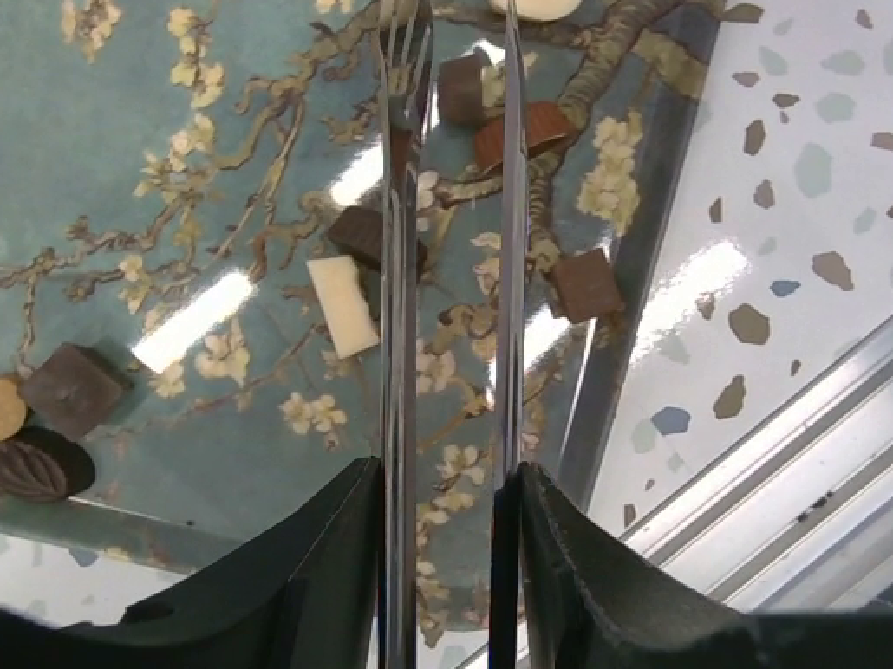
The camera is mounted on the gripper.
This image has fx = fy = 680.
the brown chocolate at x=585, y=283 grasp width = 2.1 cm
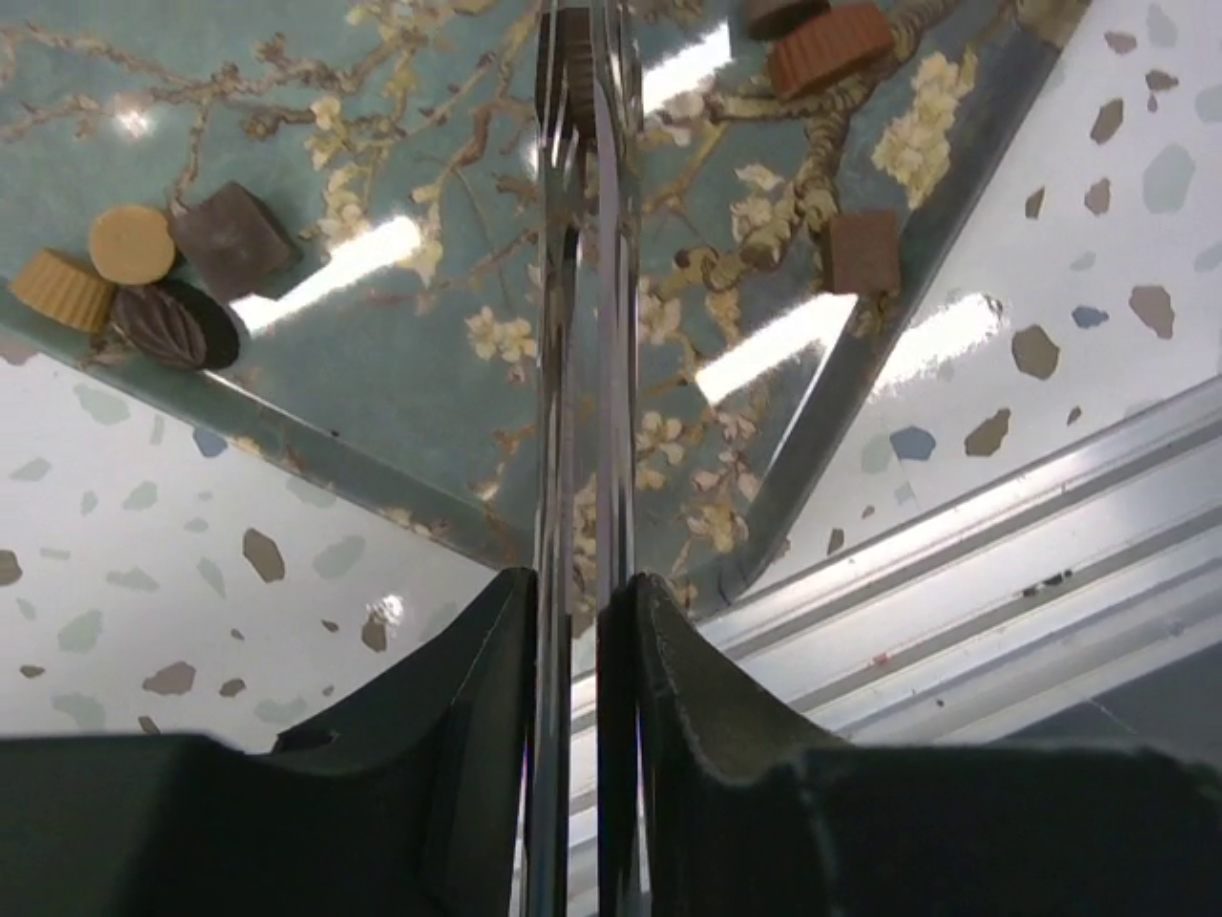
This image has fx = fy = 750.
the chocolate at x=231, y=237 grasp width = 2.8 cm
